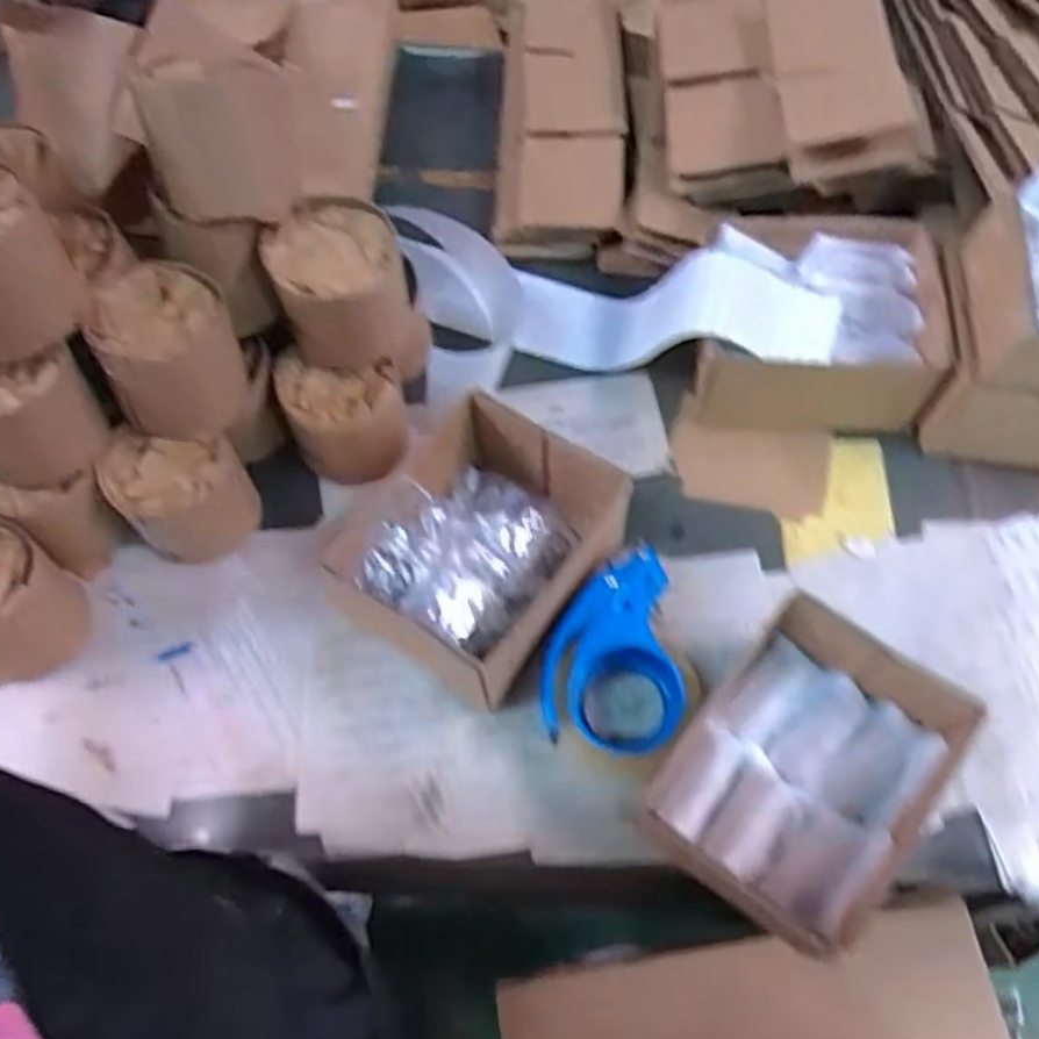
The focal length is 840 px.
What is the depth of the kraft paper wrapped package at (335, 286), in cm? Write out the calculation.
Edges: (335, 198), (335, 370)
True span ~ 13.0 cm
Span in pixels = 370 - 198 = 172 px
Distance from the camera = focal length * true span / span in pixels = 840 * 13.0 / 172 = 63.5 cm
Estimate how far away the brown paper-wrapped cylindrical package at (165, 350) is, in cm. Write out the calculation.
Edges: (165, 261), (165, 438)
True span ~ 13.0 cm
Span in pixels = 438 - 261 = 177 px
Distance from the camera = focal length * true span / span in pixels = 840 * 13.0 / 177 = 61.7 cm
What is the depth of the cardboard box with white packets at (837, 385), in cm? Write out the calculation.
Edges: (700, 344), (954, 344)
True span ~ 21.8 cm
Span in pixels = 954 - 700 = 254 px
Distance from the camera = focal length * true span / span in pixels = 840 * 21.8 / 254 = 72.1 cm
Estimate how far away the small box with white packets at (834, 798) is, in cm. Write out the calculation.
Edges: (888, 645), (728, 902)
True span ~ 20.2 cm
Span in pixels = sqrt((888 - 728)**2 + (902 - 645)**2) = 303 px
Distance from the camera = focal length * true span / span in pixels = 840 * 20.2 / 303 = 56.0 cm
